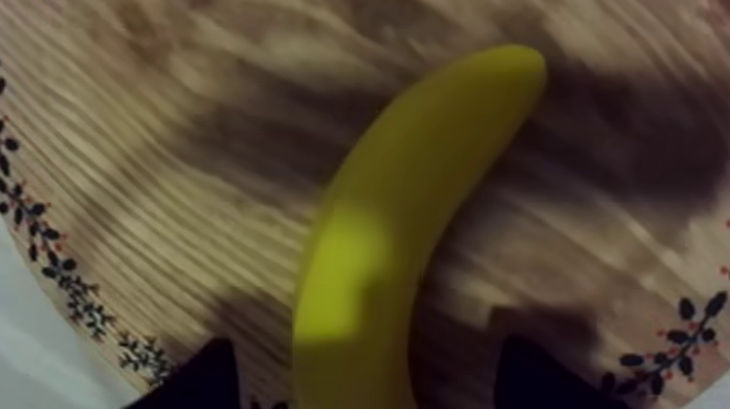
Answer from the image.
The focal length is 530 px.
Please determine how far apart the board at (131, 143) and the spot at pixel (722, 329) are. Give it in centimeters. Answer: 23.3cm.
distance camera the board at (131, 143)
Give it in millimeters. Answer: 181mm.
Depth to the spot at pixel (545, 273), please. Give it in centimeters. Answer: 16.8cm.
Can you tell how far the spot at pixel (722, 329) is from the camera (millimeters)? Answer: 159mm.
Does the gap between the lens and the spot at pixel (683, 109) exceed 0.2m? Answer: No.
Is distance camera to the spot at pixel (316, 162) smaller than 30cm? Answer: Yes.
